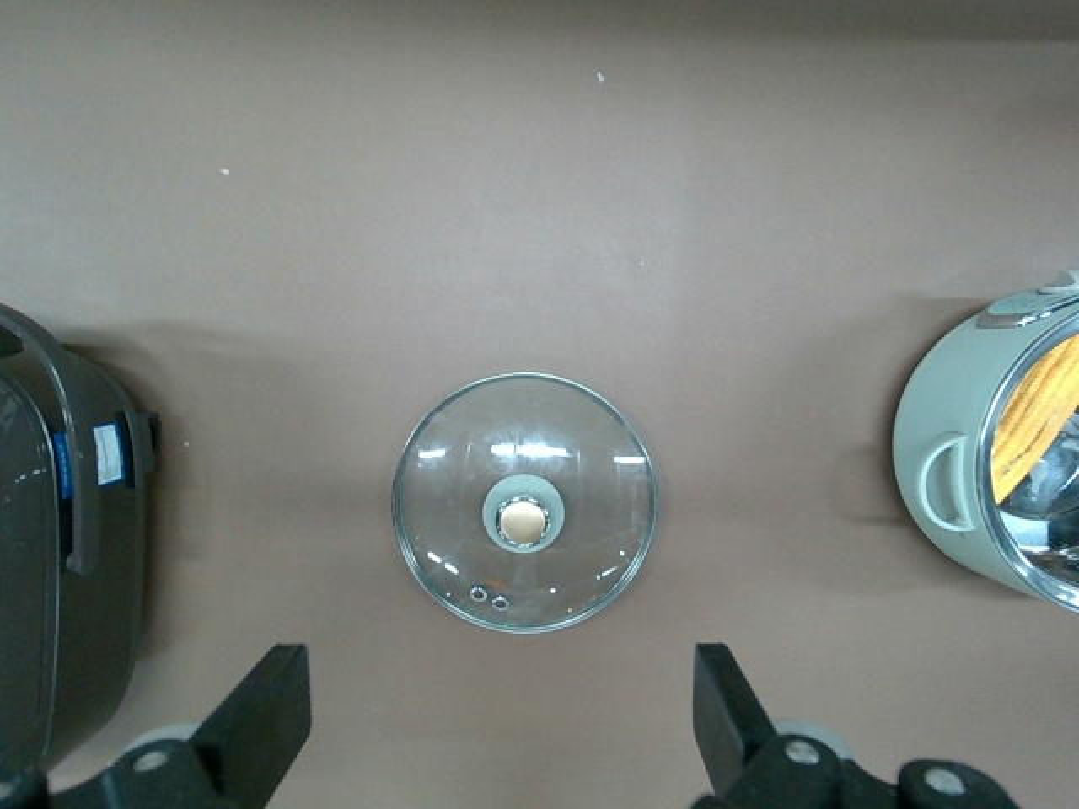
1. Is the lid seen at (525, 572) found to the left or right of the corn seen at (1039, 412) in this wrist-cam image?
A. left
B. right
A. left
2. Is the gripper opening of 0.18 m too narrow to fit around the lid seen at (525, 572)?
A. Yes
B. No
A. Yes
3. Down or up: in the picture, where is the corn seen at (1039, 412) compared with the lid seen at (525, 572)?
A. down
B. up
B. up
